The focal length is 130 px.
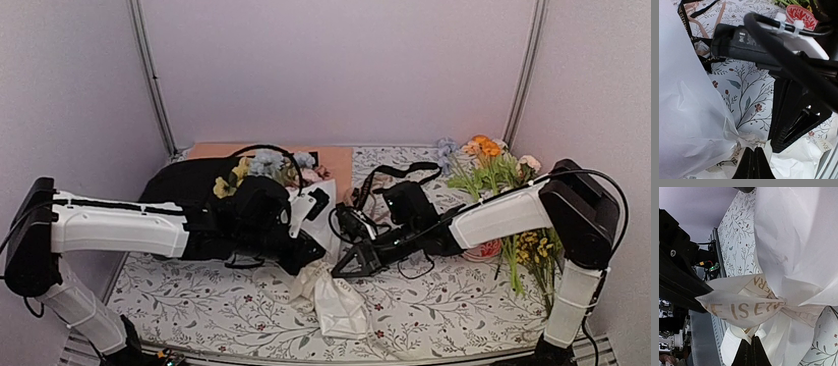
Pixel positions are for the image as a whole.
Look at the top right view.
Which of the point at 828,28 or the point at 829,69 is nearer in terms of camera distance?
the point at 829,69

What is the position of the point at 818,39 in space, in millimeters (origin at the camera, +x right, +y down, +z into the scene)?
(75, -54, 114)

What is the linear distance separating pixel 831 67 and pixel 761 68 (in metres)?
0.057

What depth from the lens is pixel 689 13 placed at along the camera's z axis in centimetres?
29.4

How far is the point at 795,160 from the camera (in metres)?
0.157

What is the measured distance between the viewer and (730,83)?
0.247 meters

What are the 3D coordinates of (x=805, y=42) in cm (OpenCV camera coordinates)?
(4.4, -3.6, 8.8)

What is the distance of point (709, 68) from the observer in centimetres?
24.8

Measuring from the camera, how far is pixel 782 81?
0.403ft

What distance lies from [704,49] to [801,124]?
0.242 meters

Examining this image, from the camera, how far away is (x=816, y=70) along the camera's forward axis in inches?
3.94

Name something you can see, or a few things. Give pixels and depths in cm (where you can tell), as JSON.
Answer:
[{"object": "paper", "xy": [672, 112]}, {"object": "red-and-white disc", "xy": [801, 16], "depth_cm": 34.3}, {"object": "lettered black ribbon", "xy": [685, 26]}]

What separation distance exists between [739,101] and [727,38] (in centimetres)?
17.4

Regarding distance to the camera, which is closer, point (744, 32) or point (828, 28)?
point (744, 32)

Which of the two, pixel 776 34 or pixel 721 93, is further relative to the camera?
pixel 721 93

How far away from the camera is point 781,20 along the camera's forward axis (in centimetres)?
7.5

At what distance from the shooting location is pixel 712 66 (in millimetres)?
252

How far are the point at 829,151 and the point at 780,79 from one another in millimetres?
244
